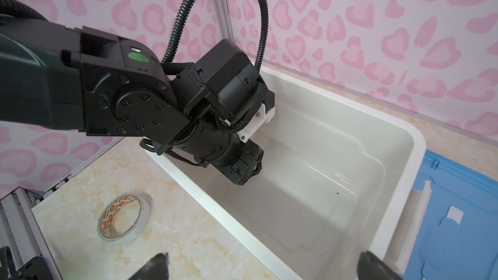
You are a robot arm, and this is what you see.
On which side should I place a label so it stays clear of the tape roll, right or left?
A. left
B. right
B.
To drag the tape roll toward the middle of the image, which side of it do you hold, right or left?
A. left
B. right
B.
